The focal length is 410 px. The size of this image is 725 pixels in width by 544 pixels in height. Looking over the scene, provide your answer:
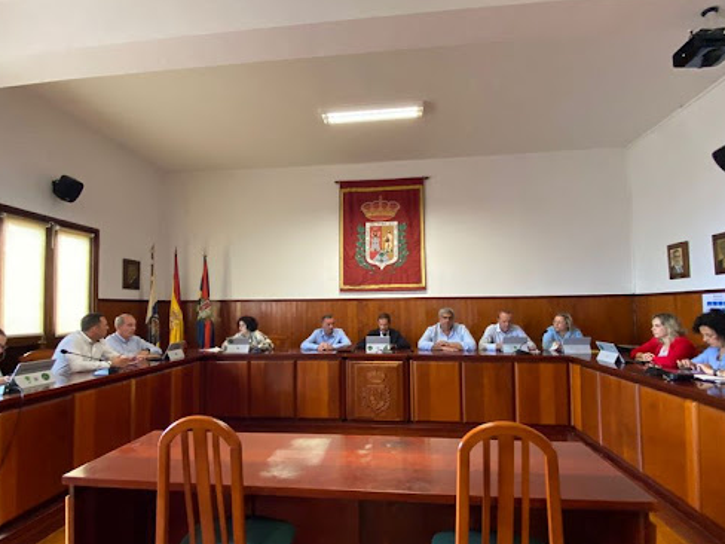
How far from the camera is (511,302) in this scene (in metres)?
5.32

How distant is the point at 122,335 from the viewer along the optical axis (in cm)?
373

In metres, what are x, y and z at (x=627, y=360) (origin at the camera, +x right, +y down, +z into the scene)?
(2.18, 0.73, 3.29)

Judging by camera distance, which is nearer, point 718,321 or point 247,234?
point 718,321

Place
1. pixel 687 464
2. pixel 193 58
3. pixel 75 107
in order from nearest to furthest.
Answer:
pixel 687 464, pixel 193 58, pixel 75 107

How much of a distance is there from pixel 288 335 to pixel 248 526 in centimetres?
417

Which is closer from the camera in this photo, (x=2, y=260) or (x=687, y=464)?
(x=687, y=464)

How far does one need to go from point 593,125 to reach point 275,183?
3.99 m

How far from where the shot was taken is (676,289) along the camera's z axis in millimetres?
4340

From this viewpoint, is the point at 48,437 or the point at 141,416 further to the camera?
the point at 141,416

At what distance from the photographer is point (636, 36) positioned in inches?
117

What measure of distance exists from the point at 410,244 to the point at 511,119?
75.4 inches

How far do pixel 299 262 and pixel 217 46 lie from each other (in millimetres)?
3426

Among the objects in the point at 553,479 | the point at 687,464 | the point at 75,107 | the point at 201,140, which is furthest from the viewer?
the point at 201,140

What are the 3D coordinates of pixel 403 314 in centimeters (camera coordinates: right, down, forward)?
(56, 59, 551)

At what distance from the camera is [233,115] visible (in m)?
4.19

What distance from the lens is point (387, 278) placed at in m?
5.52

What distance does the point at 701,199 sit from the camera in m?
3.90

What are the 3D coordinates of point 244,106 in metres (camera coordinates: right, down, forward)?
(-1.13, -1.58, 4.01)

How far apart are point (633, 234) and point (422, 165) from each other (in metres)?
2.84

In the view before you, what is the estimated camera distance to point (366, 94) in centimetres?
379

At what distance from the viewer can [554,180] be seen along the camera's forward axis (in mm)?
5372

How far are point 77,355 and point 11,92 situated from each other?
7.98 feet
